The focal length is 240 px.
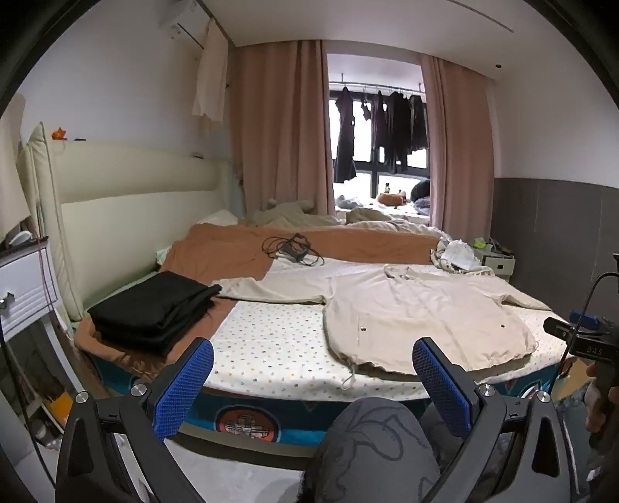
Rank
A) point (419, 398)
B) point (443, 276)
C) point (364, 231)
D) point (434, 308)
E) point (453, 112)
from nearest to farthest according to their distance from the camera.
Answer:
point (419, 398)
point (434, 308)
point (443, 276)
point (364, 231)
point (453, 112)

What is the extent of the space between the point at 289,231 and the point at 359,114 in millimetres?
1795

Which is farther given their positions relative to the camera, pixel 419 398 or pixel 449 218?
pixel 449 218

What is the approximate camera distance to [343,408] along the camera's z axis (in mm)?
433

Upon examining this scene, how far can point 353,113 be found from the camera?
198.5 centimetres

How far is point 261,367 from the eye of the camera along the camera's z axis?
44.2cm

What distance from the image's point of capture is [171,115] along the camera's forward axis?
1.01m

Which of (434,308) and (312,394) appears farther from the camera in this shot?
(434,308)

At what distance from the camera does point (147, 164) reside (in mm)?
857

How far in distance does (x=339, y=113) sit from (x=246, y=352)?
2316mm

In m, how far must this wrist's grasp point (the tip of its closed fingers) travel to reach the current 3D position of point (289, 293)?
0.69

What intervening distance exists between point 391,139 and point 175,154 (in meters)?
1.90

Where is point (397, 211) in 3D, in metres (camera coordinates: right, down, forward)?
(0.853, -0.561, 2.196)

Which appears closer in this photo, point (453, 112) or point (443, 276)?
point (443, 276)

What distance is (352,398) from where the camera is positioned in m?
0.41

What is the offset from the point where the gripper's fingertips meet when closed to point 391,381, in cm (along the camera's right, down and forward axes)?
(15.8, 18.5, 28.0)

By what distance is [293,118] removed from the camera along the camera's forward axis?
1.63 m

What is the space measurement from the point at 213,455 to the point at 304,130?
1997 mm

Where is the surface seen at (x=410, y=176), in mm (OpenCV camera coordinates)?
(1195, -1104, 2530)

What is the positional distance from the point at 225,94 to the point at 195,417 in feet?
7.34

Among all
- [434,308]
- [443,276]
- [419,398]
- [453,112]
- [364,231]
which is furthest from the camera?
[453,112]

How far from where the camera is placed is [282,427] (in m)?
0.45

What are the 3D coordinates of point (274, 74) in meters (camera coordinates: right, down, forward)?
(-0.300, -1.621, 1.489)

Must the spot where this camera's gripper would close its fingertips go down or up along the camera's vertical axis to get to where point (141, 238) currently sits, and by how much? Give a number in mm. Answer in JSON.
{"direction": "up", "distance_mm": 164}

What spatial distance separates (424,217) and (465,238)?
440 mm

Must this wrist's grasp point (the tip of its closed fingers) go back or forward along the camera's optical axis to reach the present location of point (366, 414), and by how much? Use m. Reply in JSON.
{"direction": "forward", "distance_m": 0.180}

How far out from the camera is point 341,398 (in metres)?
0.41
